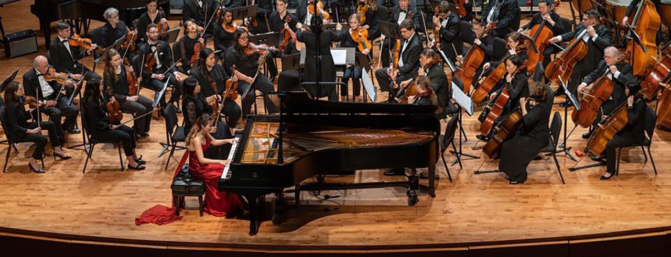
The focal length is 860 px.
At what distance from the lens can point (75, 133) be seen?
10695 millimetres

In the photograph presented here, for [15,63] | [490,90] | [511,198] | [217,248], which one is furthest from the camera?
[15,63]

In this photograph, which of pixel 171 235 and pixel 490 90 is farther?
pixel 490 90

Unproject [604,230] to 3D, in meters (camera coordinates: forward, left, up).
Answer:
(8.02, -2.51, -0.95)

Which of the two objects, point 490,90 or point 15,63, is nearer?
point 490,90

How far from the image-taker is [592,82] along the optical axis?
34.1 ft

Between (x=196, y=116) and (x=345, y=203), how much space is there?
1.96 meters

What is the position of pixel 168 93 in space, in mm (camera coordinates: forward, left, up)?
(12125, 2359, 487)

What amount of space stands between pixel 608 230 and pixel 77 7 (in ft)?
28.3

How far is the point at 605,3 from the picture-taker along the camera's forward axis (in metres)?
12.8

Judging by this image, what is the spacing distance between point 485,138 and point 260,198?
293 cm

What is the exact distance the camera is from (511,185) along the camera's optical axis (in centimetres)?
912

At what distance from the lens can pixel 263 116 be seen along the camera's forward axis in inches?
351

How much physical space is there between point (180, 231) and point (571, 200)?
12.8ft

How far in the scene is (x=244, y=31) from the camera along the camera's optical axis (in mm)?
10570

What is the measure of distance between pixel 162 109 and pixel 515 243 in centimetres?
526

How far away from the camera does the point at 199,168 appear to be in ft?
27.4

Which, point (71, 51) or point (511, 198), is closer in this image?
point (511, 198)

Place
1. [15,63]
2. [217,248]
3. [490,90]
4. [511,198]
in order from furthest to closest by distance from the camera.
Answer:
1. [15,63]
2. [490,90]
3. [511,198]
4. [217,248]

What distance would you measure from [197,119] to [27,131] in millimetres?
1952

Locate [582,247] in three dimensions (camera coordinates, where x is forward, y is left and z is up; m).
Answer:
(7.09, -2.03, -0.98)

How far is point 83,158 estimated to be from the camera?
9969 millimetres

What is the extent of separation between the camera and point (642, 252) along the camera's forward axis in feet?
23.5
